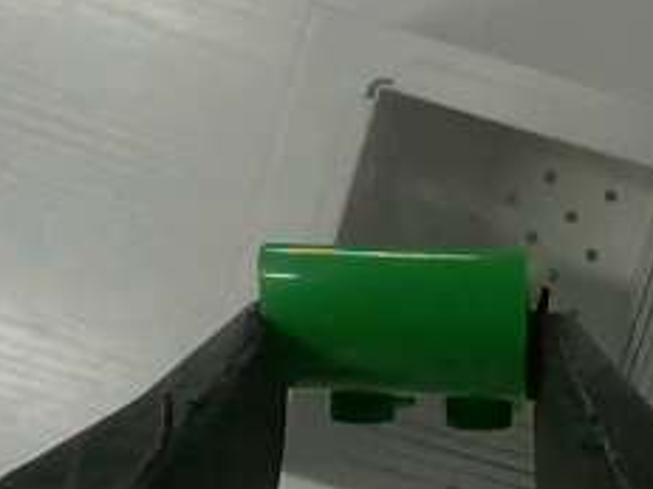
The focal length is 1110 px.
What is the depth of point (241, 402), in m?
0.115
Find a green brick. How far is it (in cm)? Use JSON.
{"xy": [394, 317], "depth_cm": 14.6}
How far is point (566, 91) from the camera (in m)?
0.201
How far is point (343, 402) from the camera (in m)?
0.154
